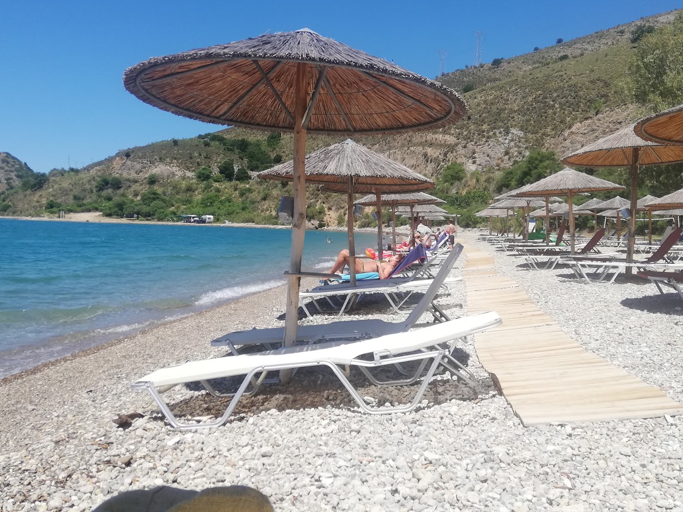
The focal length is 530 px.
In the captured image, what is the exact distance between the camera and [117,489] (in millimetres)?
2719

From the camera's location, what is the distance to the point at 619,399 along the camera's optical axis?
309 cm

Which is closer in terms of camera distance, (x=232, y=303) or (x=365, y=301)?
(x=365, y=301)

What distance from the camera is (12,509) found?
268 cm

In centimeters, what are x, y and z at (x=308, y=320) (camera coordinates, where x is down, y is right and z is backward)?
(88, -43, -735)

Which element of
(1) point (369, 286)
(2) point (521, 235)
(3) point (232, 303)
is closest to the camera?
(1) point (369, 286)

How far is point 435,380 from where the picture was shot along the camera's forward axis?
390 centimetres

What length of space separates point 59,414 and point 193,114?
276cm

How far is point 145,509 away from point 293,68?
140 inches

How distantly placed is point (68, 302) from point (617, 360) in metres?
12.8

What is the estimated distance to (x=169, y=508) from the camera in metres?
1.86

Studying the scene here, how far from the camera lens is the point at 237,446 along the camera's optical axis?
3065 millimetres

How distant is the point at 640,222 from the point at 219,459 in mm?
30443

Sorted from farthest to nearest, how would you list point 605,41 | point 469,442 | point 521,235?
point 605,41
point 521,235
point 469,442

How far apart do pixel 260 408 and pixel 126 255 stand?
1083 inches

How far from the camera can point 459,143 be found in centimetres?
6064

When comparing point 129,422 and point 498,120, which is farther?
point 498,120

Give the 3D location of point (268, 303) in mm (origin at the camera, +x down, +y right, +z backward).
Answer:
(967, -1466, -11096)

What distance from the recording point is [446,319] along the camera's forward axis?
216 inches

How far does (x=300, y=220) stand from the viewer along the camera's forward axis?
402cm

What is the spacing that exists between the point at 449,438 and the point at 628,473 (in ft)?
2.89

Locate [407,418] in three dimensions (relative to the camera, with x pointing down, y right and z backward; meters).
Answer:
(0.97, 0.40, -3.21)

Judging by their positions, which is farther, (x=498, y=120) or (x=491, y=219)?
(x=498, y=120)
